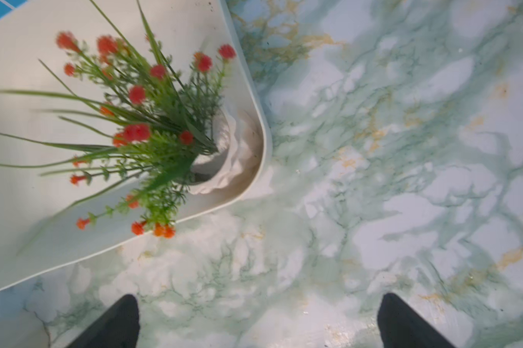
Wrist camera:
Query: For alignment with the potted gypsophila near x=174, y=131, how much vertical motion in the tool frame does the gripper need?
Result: up by 1.2 inches
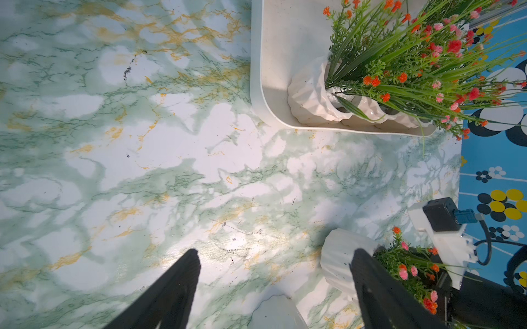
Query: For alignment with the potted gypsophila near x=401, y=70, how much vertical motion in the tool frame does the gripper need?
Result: up by 2.9 inches
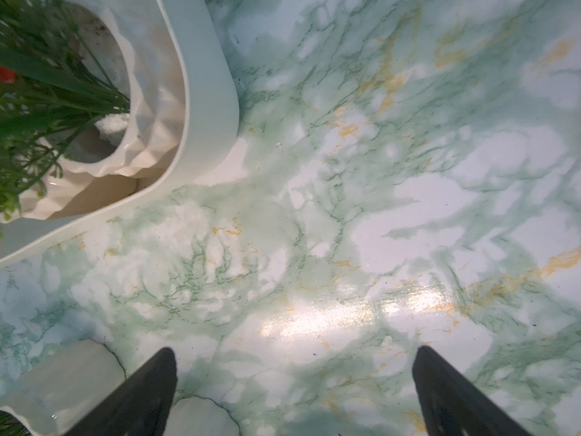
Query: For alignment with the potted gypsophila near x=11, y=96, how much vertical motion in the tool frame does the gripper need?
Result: up by 3.3 inches
